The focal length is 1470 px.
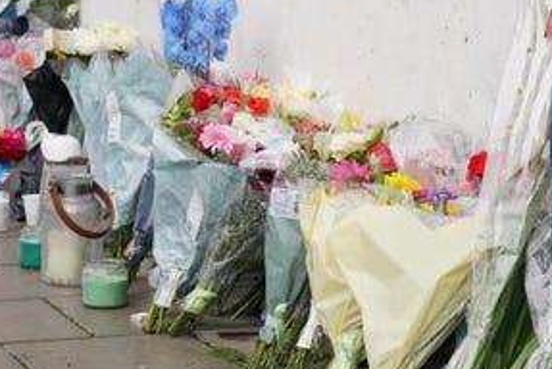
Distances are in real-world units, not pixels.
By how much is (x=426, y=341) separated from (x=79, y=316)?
5.51 ft

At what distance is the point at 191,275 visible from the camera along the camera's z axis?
5.26m

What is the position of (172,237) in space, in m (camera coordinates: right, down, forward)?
(-0.38, 0.19, 5.41)

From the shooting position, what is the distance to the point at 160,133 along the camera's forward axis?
17.8 feet

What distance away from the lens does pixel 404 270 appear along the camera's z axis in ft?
13.7

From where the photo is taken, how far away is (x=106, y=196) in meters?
5.95

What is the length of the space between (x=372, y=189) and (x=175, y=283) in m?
1.03

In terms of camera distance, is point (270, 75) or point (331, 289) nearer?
point (331, 289)

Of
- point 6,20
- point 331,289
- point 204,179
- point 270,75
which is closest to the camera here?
point 331,289

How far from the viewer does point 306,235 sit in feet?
15.0

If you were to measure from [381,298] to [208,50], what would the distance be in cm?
198

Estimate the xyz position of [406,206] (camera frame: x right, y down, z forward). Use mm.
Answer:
(389, 66, 4367)

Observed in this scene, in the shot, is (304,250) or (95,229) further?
(95,229)

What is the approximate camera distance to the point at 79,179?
19.4 ft

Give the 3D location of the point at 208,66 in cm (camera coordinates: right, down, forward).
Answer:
(-27, -47, 590)

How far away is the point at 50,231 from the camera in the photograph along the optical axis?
5924 mm

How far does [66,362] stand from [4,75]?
11.7ft

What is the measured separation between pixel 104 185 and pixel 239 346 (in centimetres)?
160

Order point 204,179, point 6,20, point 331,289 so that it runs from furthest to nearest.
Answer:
point 6,20
point 204,179
point 331,289

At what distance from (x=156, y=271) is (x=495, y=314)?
191 cm

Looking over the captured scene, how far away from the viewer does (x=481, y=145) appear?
190 inches

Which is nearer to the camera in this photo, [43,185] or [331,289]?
[331,289]

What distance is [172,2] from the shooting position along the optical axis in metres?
6.14
